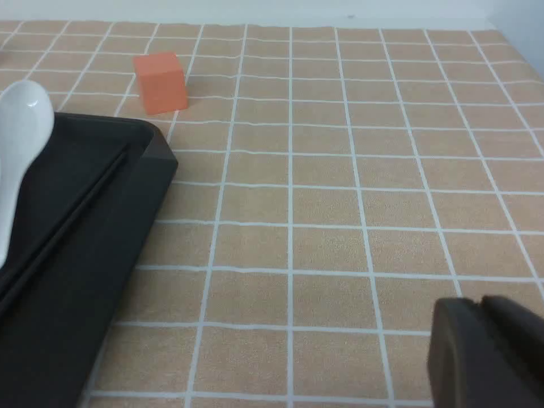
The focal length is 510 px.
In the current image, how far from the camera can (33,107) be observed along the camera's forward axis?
0.382m

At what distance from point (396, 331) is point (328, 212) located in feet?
0.326

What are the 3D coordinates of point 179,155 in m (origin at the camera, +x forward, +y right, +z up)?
(0.392, -0.070, 0.037)

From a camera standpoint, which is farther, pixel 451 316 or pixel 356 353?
pixel 356 353

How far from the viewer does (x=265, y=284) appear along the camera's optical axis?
296 mm

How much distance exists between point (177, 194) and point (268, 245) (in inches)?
3.16

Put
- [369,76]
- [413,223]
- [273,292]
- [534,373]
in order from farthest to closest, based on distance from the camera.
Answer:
[369,76]
[413,223]
[273,292]
[534,373]

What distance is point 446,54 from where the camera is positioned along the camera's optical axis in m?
0.535

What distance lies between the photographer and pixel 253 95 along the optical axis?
0.464 meters

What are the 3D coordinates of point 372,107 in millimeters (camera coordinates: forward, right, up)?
(452, 87, 84)

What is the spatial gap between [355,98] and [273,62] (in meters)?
0.101

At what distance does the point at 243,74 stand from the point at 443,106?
0.186 meters

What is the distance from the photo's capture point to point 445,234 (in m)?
0.332

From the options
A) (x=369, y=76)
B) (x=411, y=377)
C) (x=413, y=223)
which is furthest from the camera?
(x=369, y=76)

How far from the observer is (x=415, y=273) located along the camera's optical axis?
12.01 inches

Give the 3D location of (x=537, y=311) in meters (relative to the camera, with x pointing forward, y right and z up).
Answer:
(0.285, 0.146, -0.060)

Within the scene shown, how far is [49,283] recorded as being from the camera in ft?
0.953

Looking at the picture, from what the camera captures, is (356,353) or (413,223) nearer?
(356,353)

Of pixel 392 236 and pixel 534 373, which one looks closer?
pixel 534 373

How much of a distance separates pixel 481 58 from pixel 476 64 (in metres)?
0.018

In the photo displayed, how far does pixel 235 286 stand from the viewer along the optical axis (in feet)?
0.966

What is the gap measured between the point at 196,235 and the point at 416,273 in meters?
0.137

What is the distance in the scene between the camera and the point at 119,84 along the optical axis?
1.554 feet
